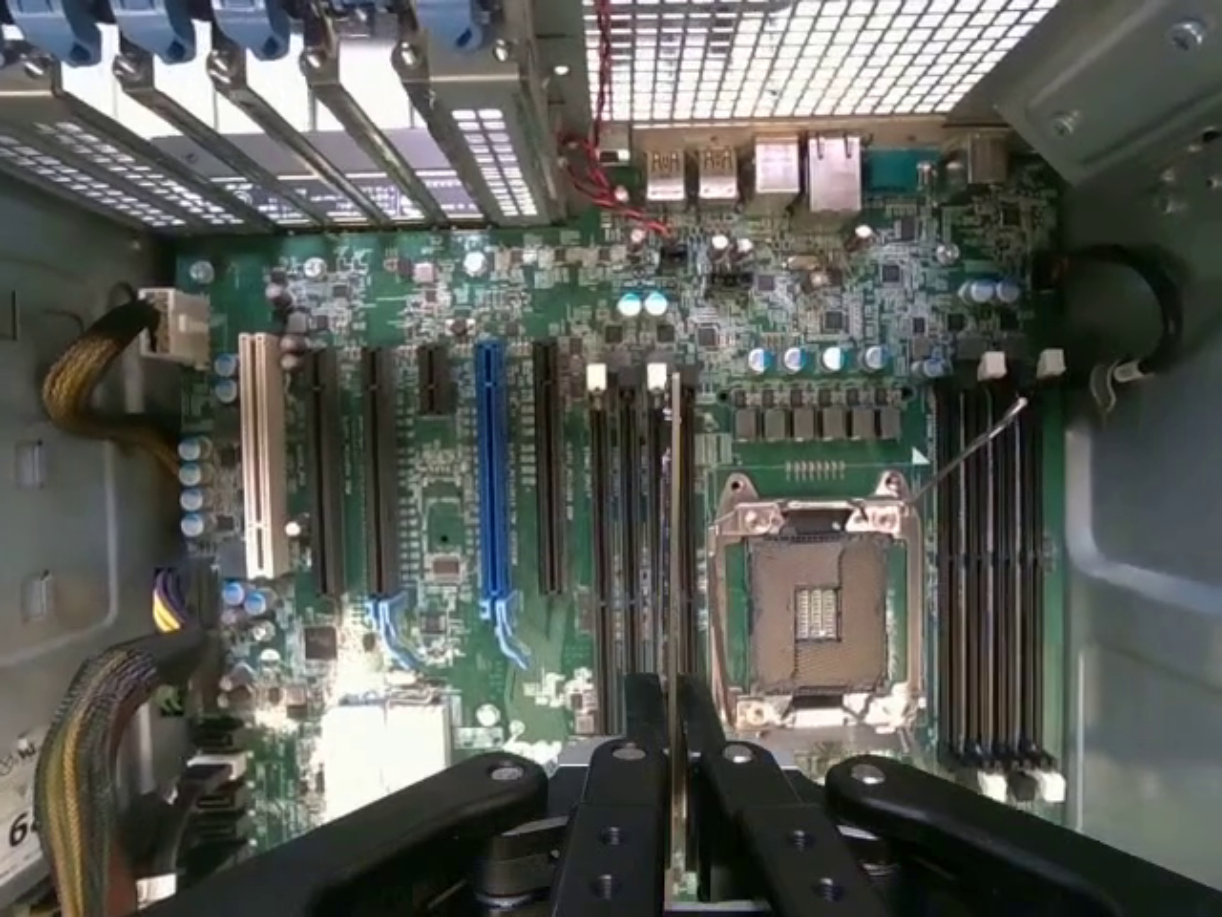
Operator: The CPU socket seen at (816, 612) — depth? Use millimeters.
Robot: 271
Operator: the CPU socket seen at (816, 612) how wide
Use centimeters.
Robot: 7.7
